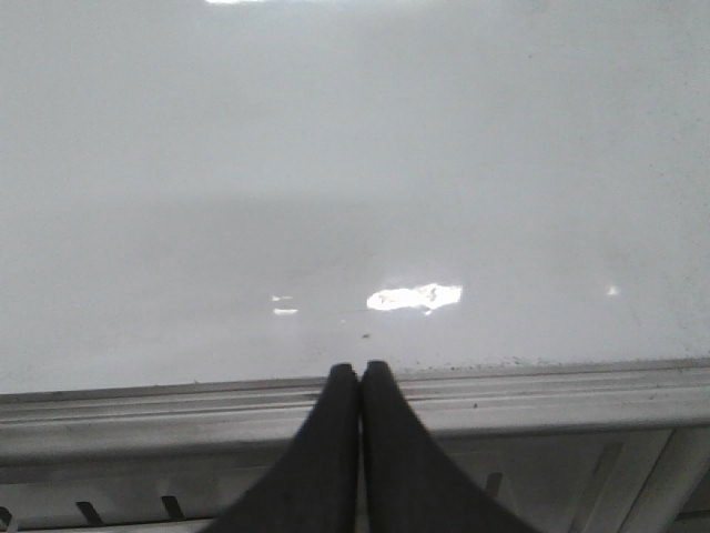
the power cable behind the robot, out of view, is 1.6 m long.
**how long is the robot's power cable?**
1.6 m

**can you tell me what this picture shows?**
a shiny white surface with a silver-grey metal edge along its front, and dark gripper fingers poking in at the bottom.

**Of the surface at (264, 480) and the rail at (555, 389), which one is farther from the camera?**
Farther: the rail at (555, 389)

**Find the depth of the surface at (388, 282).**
The camera is 0.171m from the surface at (388, 282).

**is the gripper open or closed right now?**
it looks closed, with the two dark fingers together.

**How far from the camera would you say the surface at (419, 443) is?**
0.081m.

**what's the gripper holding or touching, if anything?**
nothing that i can see

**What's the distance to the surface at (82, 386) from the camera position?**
Close to 0.165m.

